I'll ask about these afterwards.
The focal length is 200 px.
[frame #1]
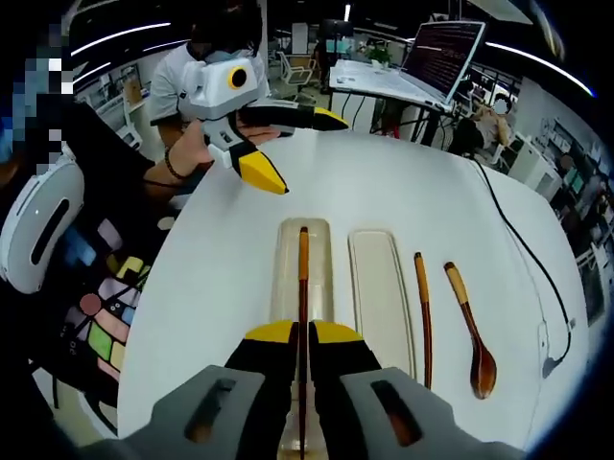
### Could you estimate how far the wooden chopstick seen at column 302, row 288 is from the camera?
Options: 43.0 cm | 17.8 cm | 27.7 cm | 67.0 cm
17.8 cm

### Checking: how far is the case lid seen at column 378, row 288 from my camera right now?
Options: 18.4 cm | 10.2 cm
18.4 cm

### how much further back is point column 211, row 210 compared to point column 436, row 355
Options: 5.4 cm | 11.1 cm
11.1 cm

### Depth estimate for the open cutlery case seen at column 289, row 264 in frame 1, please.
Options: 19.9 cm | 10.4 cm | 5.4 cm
19.9 cm

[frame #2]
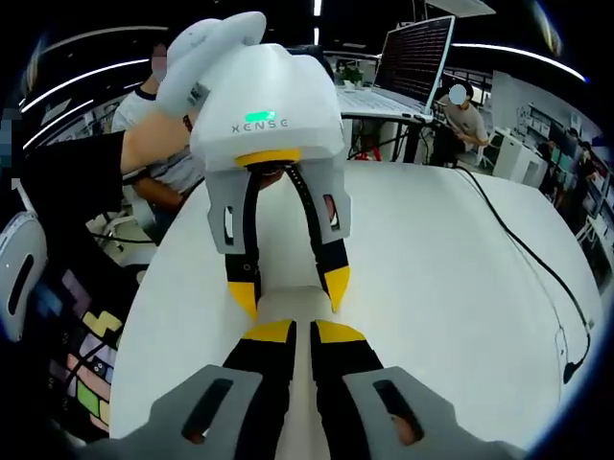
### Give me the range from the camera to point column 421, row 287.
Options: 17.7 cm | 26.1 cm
17.7 cm

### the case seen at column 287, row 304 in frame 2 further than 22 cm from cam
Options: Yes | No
No

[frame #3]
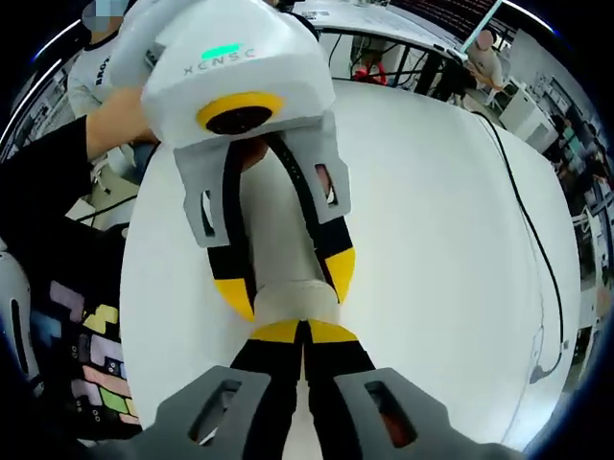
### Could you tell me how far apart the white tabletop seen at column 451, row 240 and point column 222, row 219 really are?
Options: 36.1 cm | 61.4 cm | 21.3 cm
21.3 cm

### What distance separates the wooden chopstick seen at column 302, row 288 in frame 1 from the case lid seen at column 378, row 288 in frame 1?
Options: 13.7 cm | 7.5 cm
7.5 cm

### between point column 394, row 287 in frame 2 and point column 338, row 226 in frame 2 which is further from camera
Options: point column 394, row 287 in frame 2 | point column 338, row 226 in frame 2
point column 394, row 287 in frame 2

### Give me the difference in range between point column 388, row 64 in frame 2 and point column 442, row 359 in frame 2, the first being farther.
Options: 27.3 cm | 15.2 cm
27.3 cm

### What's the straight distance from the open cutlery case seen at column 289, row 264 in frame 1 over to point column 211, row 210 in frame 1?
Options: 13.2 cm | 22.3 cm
13.2 cm

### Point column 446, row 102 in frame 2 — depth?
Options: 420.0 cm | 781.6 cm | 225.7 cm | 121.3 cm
121.3 cm

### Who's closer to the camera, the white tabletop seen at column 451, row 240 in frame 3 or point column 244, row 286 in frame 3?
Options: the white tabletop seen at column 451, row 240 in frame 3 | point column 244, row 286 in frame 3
point column 244, row 286 in frame 3

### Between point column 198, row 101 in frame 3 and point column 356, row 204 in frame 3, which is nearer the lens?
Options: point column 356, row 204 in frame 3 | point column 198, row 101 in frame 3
point column 198, row 101 in frame 3

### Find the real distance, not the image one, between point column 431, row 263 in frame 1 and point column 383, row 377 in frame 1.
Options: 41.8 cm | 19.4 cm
19.4 cm

